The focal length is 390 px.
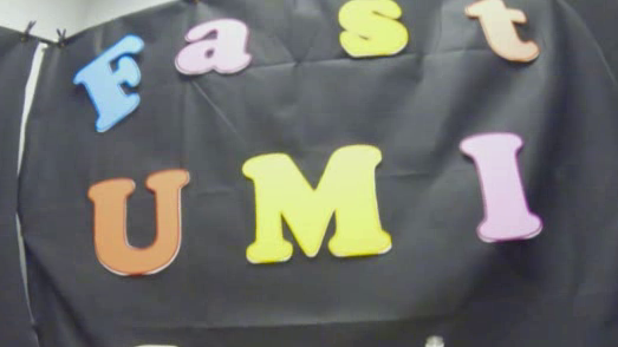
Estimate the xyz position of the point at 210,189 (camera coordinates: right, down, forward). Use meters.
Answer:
(-0.249, 0.040, 0.945)

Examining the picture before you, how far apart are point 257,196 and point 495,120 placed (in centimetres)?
64.0

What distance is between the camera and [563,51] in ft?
2.80

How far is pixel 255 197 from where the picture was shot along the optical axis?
3.081 ft

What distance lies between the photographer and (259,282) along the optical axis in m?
0.88

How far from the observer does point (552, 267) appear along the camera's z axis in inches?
30.40

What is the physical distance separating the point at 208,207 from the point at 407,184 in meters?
0.49

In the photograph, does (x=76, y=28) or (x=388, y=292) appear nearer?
(x=388, y=292)

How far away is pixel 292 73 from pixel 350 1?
32.2 cm

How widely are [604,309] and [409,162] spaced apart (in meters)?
0.69

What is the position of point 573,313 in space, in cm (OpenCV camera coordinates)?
(68.1, 35.0, 72.8)

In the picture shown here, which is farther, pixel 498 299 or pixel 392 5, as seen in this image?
pixel 392 5

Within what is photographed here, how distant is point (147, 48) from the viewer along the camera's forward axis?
103.6cm

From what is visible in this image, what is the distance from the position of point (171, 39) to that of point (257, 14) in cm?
26.3

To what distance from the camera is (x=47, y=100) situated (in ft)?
3.25

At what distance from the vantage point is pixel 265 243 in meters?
0.91

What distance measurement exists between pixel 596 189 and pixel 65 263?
1446mm

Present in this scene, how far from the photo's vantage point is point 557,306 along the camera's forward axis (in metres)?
0.74

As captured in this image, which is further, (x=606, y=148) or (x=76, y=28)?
(x=76, y=28)

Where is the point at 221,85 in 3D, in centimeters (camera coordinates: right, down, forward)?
(-23.3, -28.4, 100.5)

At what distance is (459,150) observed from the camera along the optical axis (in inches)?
34.87
